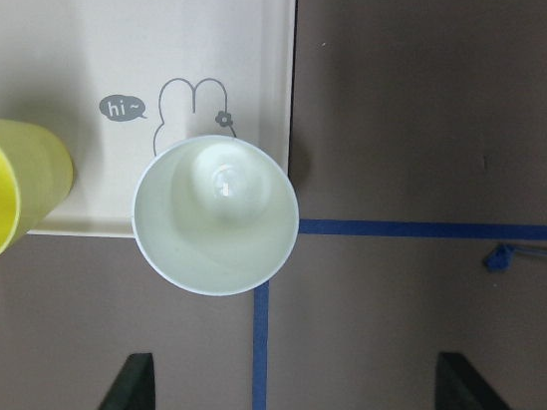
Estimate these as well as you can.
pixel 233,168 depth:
0.286 meters.
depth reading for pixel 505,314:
0.313 meters.
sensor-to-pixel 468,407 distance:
0.126 meters.
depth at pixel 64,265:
0.306 meters.
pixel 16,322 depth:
0.315 meters.
